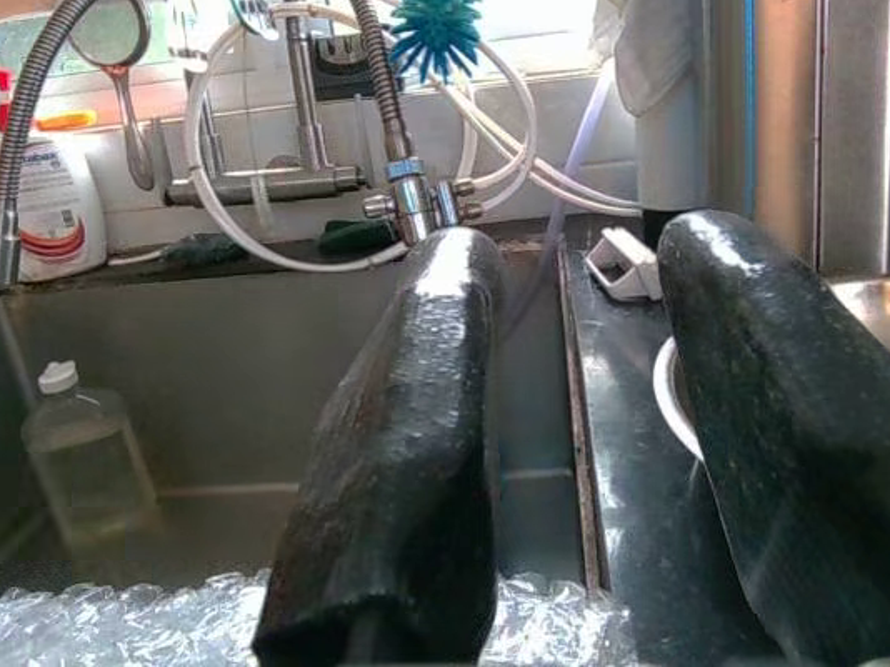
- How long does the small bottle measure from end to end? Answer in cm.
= 16.6
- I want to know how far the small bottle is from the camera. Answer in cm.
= 57.0
